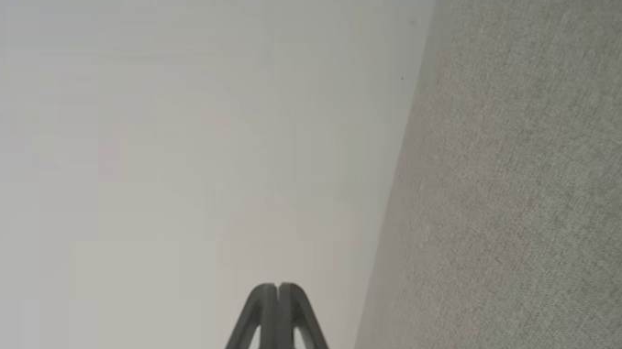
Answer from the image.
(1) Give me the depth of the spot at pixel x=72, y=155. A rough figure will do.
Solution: 52 cm.
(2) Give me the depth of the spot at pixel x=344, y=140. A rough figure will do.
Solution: 58 cm.
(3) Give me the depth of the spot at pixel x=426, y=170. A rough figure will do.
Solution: 33 cm.
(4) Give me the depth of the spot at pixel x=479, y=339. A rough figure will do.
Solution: 24 cm.
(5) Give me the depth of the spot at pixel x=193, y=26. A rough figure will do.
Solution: 53 cm.
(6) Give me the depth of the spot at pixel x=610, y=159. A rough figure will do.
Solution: 17 cm.
